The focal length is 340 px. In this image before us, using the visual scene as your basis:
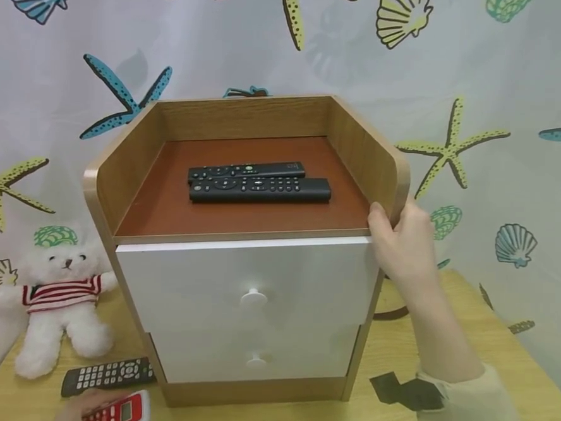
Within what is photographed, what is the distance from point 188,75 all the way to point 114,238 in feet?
1.101

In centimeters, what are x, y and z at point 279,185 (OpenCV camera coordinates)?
(-0.2, -3.2, 38.7)

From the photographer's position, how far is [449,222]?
0.769m

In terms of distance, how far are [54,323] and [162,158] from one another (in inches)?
17.37

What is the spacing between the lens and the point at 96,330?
2.095 ft

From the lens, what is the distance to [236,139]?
55.5cm

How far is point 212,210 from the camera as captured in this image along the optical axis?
373mm

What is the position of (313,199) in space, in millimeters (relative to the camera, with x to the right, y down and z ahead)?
(36, -14, 384)

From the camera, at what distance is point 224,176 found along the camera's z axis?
41.2 centimetres

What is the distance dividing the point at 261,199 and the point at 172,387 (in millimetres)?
367

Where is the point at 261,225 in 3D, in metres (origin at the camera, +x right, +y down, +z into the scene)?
(-0.021, 0.017, 0.357)

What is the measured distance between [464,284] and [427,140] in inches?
15.39

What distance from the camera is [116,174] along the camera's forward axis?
13.43 inches

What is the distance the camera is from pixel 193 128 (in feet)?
1.775

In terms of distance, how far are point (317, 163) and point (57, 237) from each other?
1.965ft

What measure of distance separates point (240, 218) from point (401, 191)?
16.5cm

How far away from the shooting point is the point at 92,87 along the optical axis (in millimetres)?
515

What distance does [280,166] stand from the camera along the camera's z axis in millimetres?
439
